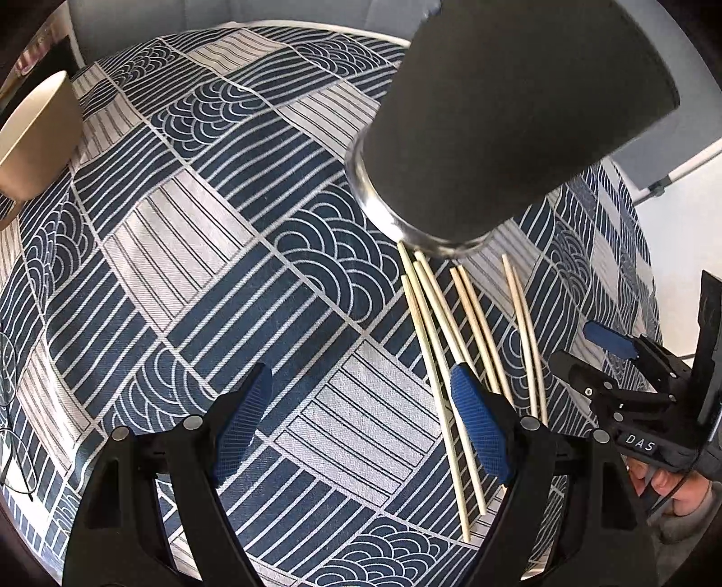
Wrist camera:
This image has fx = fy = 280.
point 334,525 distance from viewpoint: 4 inches
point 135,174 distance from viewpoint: 5 inches
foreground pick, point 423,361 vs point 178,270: point 178,270
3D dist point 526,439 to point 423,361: 3 inches
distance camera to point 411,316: 6 inches
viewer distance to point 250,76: 6 inches
